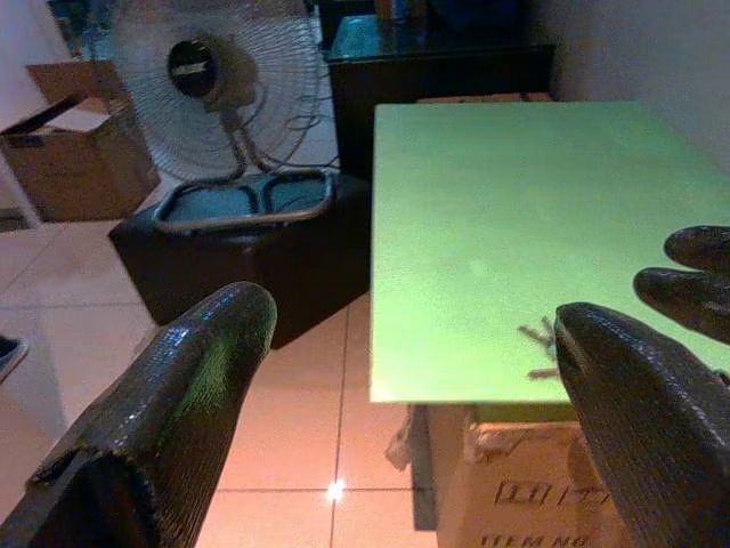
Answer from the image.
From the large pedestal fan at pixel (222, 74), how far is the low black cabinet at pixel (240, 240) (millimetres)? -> 305
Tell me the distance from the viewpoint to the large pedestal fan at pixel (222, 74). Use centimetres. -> 83.3
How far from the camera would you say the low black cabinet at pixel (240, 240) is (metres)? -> 0.916
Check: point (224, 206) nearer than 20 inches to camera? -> No
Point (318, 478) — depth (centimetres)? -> 87.0
